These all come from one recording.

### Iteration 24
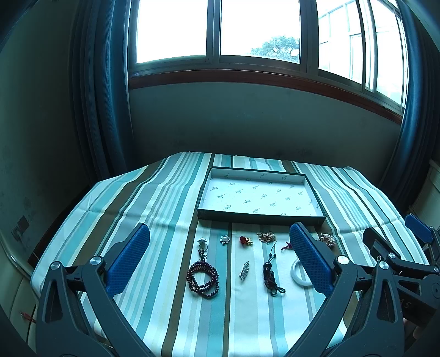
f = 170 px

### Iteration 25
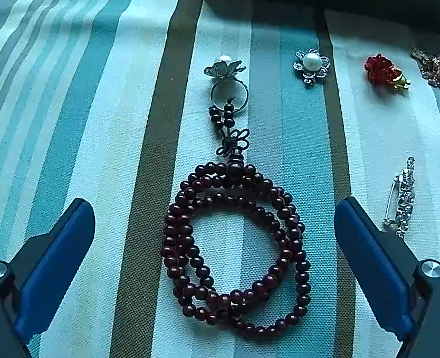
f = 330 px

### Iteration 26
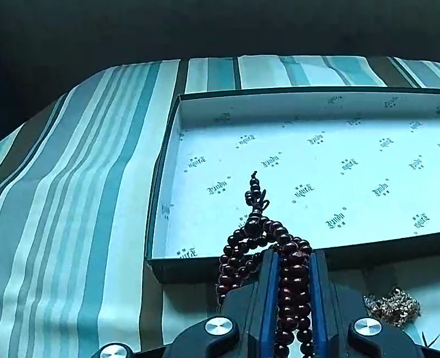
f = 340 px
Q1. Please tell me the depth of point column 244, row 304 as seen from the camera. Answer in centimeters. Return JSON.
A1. {"estimate_cm": 9.0}

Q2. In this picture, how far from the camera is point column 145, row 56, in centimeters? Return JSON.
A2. {"estimate_cm": 75.7}

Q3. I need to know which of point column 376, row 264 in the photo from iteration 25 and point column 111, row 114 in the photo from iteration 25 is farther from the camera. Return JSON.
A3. {"estimate": "point column 111, row 114 in the photo from iteration 25"}

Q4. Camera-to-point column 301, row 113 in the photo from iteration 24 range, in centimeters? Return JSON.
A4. {"estimate_cm": 80.5}

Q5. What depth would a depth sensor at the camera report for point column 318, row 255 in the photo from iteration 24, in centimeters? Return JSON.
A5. {"estimate_cm": 7.4}

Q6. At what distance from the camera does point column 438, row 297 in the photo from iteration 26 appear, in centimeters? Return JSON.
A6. {"estimate_cm": 20.1}

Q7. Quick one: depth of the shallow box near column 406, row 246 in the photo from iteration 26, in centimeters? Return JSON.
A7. {"estimate_cm": 21.3}

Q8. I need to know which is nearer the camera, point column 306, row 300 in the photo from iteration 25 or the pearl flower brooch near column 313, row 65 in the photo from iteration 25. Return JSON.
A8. {"estimate": "point column 306, row 300 in the photo from iteration 25"}

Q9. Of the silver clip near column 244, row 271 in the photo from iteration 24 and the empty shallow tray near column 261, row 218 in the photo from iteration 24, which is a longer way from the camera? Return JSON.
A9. {"estimate": "empty shallow tray"}

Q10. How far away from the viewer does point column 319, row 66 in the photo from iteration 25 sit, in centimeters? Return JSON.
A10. {"estimate_cm": 16.0}

